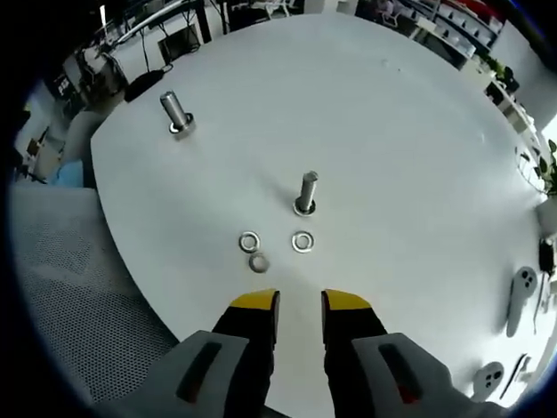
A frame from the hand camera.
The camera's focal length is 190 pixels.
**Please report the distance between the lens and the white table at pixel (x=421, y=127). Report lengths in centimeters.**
20.6 centimetres

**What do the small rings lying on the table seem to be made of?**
They seem to be made of shiny metal.

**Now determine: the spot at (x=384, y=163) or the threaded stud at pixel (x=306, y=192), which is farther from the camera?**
the spot at (x=384, y=163)

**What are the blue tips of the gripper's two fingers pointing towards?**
The fingertips are yellow, not blue.

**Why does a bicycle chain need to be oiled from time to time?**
Oil reduces friction and wear and helps keep the chain from rusting.

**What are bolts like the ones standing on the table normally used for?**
They are normally used to fasten parts together.

